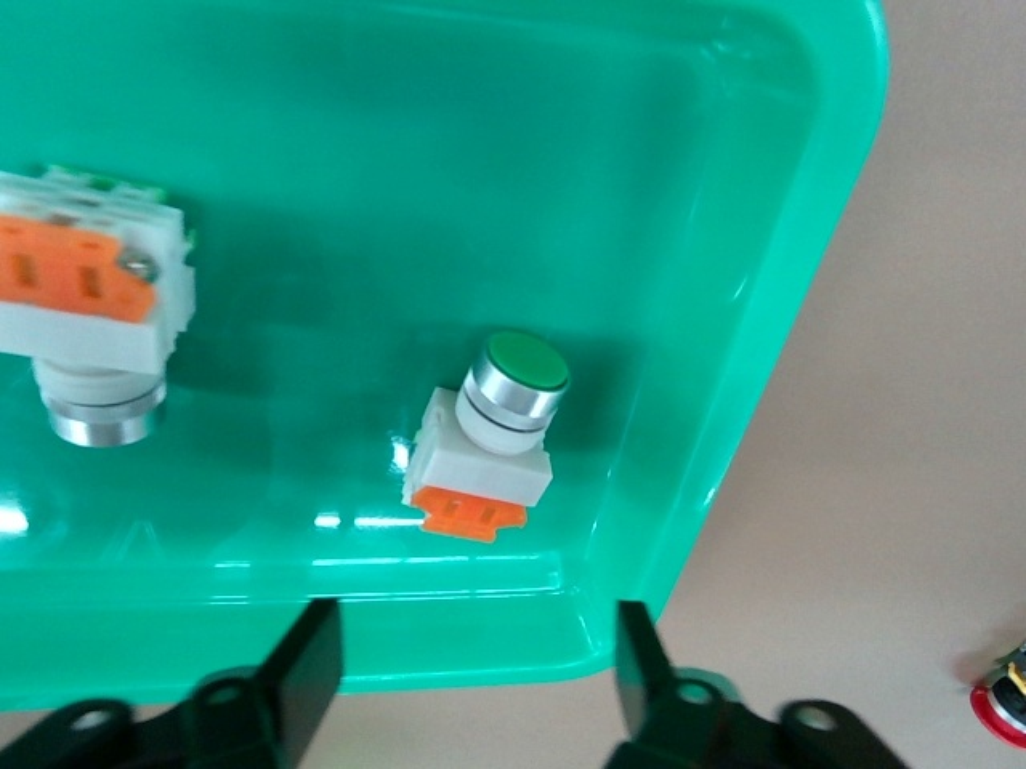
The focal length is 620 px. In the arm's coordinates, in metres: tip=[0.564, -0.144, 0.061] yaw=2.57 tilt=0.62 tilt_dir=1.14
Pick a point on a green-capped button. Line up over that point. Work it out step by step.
Green-capped button: pixel (486, 441)
Spot straight below the gripper: (471, 517)
Gap right in the image ≈ 0.006 m
Gap up in the image ≈ 0.028 m
Image right, in the arm's axes = (cos(yaw), sin(yaw)) = (cos(2.57), sin(2.57)) = (-0.841, 0.541)
Image up, in the arm's axes = (-sin(yaw), cos(yaw)) = (-0.541, -0.841)
Move = gap right × image right + gap up × image up = 0.006 × (-0.841, 0.541) + 0.028 × (-0.541, -0.841) = (-0.020, -0.020) m
Goal = tip + move = (0.564, -0.144) + (-0.020, -0.020) = (0.544, -0.164) m
Distance to move = √((-0.020)² + (-0.020)²) = 0.028 m
Lined up to begin with (within 0.02 m)? 0.028 ≥ 0.02, so no
